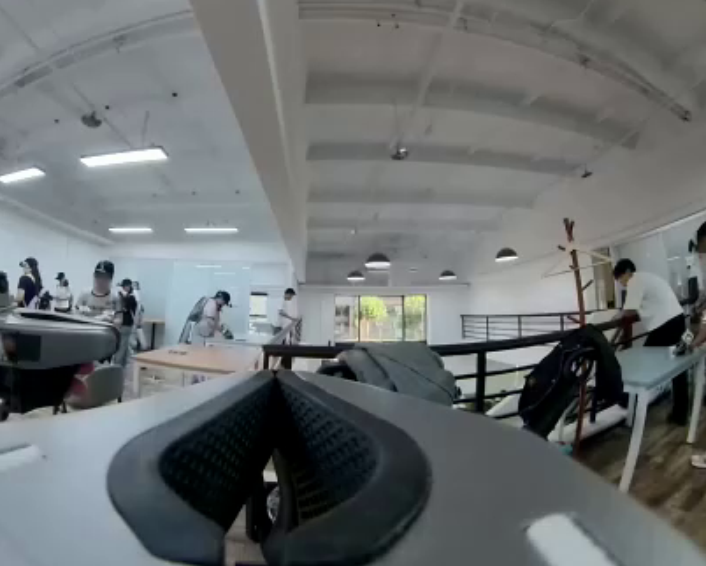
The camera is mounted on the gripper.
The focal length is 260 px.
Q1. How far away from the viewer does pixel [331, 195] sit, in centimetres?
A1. The camera is 559.9 cm from pixel [331, 195].

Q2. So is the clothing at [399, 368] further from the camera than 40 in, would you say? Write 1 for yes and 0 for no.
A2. 0

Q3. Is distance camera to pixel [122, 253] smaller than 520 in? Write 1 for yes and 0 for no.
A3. 1

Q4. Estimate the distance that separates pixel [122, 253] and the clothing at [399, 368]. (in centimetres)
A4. Roughly 781.8 cm.

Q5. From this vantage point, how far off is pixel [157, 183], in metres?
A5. The camera is 4.401 m from pixel [157, 183].

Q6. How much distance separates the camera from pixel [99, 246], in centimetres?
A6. 515.7 cm or so.

